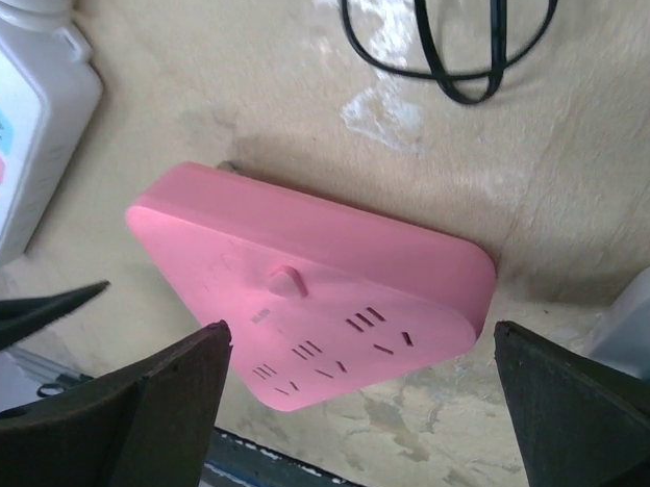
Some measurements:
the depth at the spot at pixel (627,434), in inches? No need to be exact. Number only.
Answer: 3
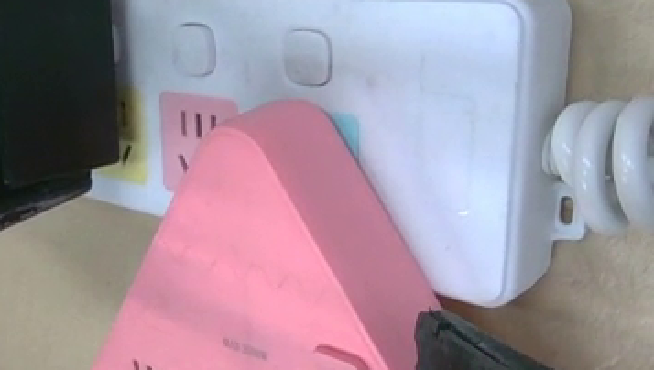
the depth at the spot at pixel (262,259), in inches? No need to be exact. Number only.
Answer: 8
